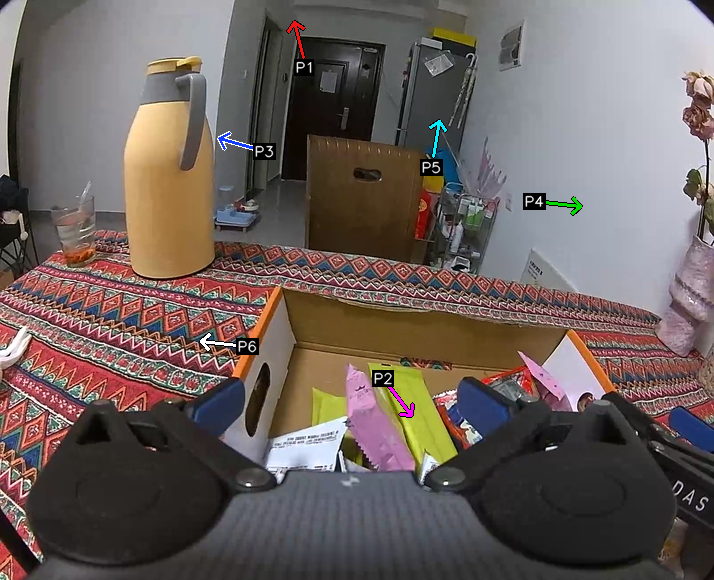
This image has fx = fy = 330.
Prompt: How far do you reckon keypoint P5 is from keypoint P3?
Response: ~1847 millimeters

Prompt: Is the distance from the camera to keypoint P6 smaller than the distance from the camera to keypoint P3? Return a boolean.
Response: True

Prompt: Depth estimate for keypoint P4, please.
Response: ~1050 millimeters

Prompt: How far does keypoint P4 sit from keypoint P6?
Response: ~1344 millimeters

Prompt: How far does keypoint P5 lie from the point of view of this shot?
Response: ~2532 millimeters

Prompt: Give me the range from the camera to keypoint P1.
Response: ~3198 millimeters

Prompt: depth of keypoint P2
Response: ~259 millimeters

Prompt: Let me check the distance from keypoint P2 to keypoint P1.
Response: ~4789 millimeters

